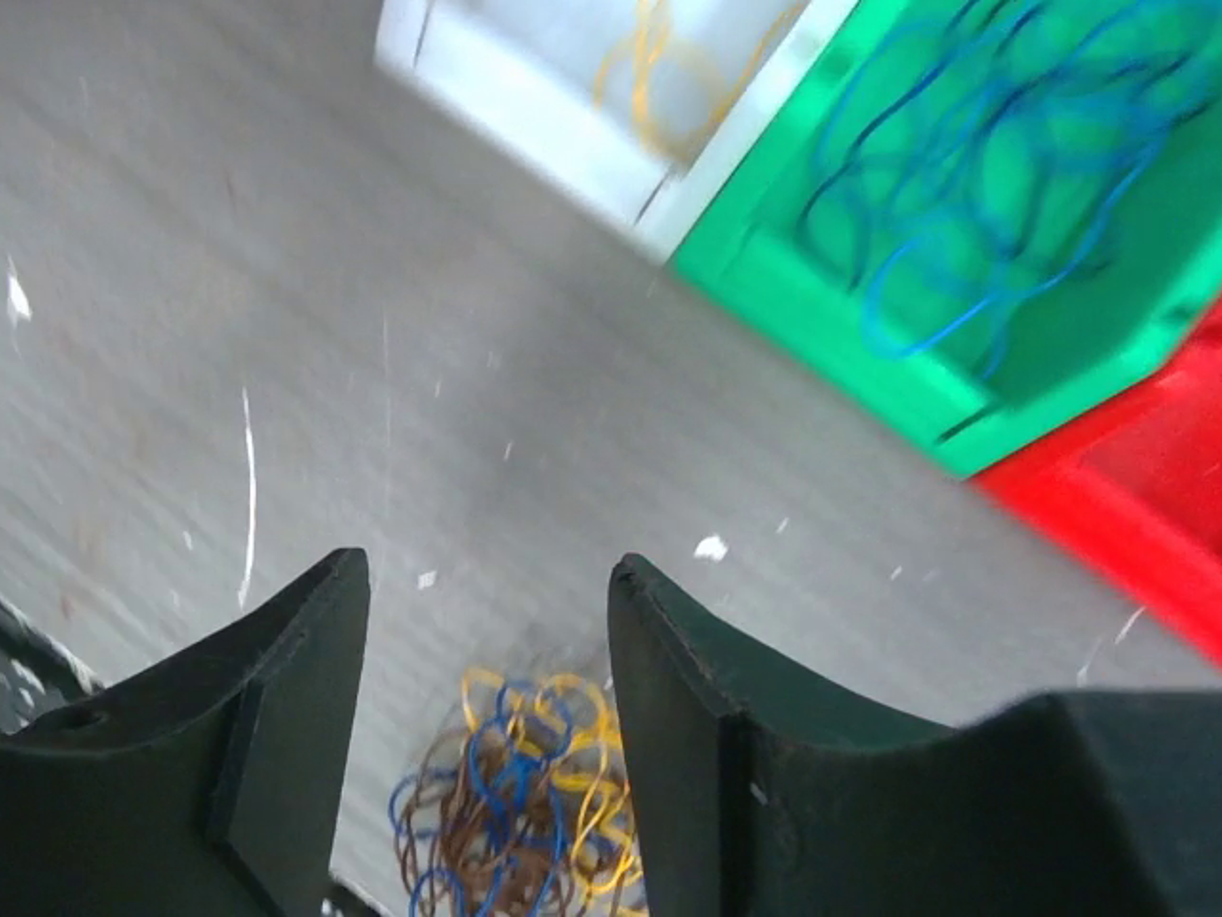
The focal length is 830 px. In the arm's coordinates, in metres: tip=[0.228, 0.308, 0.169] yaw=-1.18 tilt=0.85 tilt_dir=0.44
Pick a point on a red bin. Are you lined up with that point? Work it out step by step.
Red bin: at (1169, 486)
Where the gripper would land if lowered straight down: (517, 506)
Offset right in the image ≈ 0.234 m
Offset up in the image ≈ 0.008 m
Image right, in the arm's axes = (cos(yaw), sin(yaw)) = (cos(-1.18), sin(-1.18)) = (0.381, -0.925)
Image up, in the arm's axes = (-sin(yaw), cos(yaw)) = (0.925, 0.381)
Move = offset right · image right + offset up · image up = 0.234 · (0.381, -0.925) + 0.008 · (0.925, 0.381) = (0.097, -0.213) m
Goal = tip + move = (0.228, 0.308) + (0.097, -0.213) = (0.325, 0.095) m
Length of the move = √(0.097² + (-0.213)²) = 0.234 m
Lined up (within 0.02 m)? 0.234 ≥ 0.02, so no
